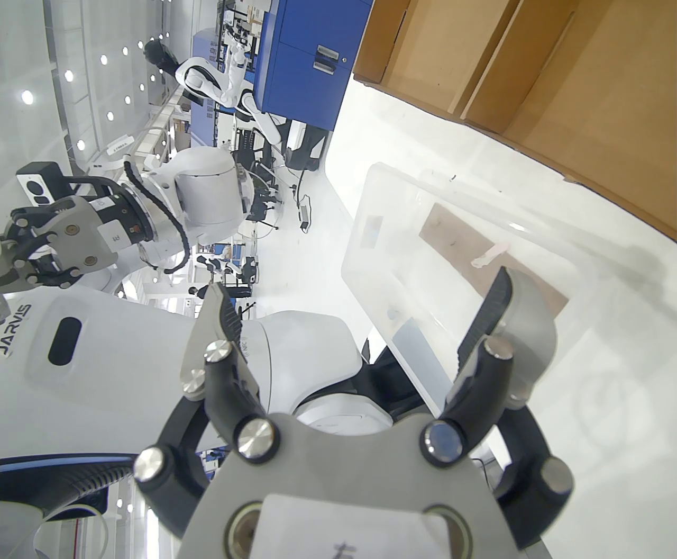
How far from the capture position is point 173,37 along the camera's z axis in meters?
4.557

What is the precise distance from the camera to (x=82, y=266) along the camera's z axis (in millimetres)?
239

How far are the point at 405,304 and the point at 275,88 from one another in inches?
46.23

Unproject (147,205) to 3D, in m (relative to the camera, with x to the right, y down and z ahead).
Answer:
(-0.218, -0.064, 0.264)

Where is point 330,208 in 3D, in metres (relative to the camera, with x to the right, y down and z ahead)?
(-0.131, -0.464, 2.118)

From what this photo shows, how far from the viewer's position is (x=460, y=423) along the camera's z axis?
0.063m

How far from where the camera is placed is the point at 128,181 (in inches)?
10.38

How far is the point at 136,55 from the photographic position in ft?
13.951

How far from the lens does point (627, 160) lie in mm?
199

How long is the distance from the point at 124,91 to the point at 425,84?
636.9 cm

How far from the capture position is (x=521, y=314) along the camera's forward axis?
81 mm

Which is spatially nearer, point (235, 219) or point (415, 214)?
point (235, 219)

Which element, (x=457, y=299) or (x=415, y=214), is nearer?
(x=457, y=299)

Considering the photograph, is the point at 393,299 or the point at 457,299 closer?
the point at 457,299

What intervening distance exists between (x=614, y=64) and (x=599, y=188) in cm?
11.2

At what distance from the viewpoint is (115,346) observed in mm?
315

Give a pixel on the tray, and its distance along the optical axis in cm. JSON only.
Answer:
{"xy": [371, 233], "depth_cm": 44.3}

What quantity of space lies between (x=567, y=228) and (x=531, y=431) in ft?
0.816
